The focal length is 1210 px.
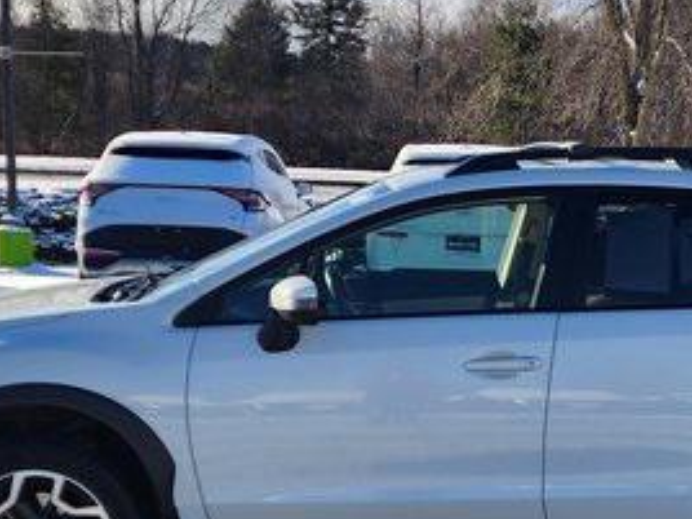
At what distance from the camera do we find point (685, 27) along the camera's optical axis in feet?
74.9

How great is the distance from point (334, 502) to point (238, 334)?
64 centimetres

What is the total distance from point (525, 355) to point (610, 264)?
45 centimetres

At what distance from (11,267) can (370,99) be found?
49.3m

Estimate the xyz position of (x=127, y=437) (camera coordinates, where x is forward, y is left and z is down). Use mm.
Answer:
(4039, 711, 587)

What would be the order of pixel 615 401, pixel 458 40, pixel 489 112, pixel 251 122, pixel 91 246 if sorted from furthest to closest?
pixel 251 122 → pixel 458 40 → pixel 489 112 → pixel 91 246 → pixel 615 401

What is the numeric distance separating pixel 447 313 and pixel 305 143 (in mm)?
57021

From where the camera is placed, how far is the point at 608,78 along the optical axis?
2306 cm

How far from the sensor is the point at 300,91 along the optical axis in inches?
2611

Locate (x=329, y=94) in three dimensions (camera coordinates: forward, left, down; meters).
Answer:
(65.69, 0.80, -8.68)

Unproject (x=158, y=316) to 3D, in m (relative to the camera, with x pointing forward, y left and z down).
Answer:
(4.13, 0.62, 0.19)

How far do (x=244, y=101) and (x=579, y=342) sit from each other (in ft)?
206

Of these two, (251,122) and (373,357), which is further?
(251,122)

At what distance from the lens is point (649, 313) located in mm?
3960

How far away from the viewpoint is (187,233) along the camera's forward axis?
436 inches

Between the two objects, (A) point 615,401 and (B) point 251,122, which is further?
(B) point 251,122

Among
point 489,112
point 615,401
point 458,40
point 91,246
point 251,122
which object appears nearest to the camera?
point 615,401

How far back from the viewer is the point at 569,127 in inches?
944

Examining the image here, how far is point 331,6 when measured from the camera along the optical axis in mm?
70371

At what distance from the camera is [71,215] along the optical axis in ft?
63.2

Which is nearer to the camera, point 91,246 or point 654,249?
point 654,249

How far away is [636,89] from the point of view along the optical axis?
2235 centimetres

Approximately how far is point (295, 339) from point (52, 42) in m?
63.7
